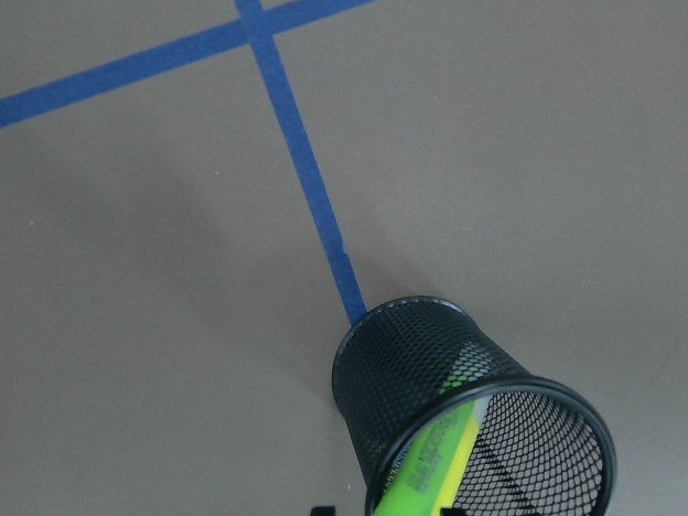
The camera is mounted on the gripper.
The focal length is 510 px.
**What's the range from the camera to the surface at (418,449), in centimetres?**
The surface at (418,449) sits about 18.5 cm away.

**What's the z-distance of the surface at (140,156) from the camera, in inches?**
8.5 in.

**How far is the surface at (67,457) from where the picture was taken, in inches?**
9.6 in from the camera.

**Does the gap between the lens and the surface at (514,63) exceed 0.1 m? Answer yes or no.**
Yes

